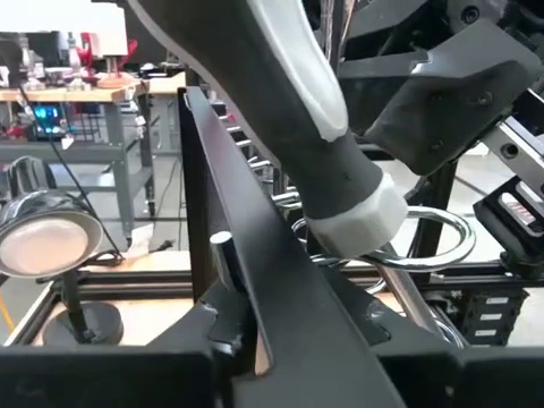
[INFO] Euclidean distance the surface at (240, 317) to the surface at (506, 33) (cm): 14.6
[INFO] Euclidean distance the surface at (112, 332) to the surface at (95, 186) (cm): 228.6
[INFO] Euclidean distance the surface at (224, 299) to the surface at (396, 96) (cm): 11.6
